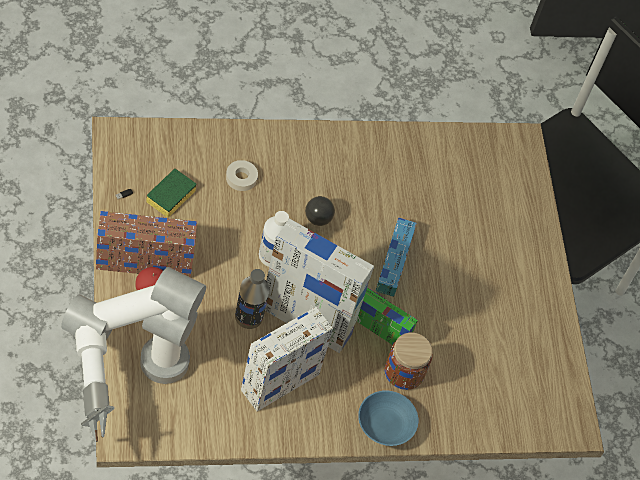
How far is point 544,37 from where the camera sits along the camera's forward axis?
5.28 meters

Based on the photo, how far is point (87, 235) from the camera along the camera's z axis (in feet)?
15.20

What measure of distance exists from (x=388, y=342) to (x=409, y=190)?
16.04 inches

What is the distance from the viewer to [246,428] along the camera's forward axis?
10.927 feet

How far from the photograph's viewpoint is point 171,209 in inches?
140.19

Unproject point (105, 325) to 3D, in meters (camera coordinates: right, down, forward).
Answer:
(-0.426, 0.170, 3.200)

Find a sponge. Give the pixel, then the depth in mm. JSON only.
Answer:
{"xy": [171, 192], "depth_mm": 3579}

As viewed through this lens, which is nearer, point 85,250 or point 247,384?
point 247,384

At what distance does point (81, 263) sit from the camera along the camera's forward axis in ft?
15.02

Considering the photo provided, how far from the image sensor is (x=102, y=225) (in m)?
3.38

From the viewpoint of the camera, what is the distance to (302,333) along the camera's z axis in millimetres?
3233

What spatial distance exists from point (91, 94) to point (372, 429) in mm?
1924

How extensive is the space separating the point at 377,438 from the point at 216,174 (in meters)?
0.73

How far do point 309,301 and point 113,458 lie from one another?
515 mm

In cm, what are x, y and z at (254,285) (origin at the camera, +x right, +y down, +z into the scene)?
(-13.6, 9.4, 333.6)

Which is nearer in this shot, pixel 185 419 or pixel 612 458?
pixel 185 419

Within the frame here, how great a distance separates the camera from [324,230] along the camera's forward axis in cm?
361.9

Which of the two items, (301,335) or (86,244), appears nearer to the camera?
(301,335)
